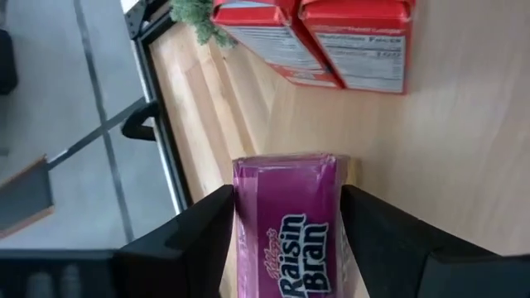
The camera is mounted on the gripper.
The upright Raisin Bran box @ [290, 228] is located 0.018 metres from the end effector's fingertips.
